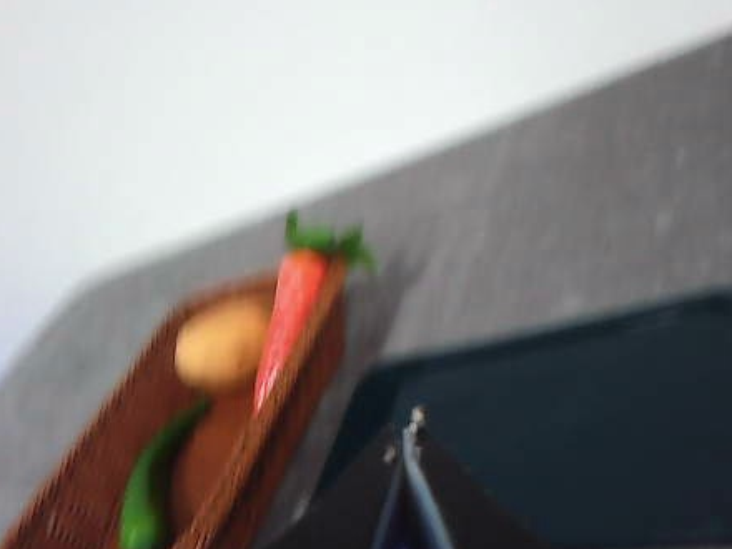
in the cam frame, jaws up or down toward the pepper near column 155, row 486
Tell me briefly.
Down, in the camera frame.
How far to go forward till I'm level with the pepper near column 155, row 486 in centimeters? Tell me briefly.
I'd say 32.5 centimeters.
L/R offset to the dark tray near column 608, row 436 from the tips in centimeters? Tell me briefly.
10.6 centimeters to the right, roughly.
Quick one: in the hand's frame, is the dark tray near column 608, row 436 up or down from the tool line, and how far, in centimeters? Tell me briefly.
Move 13.3 centimeters down.
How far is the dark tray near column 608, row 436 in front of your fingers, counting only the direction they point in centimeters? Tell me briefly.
Approx. 22.0 centimeters.
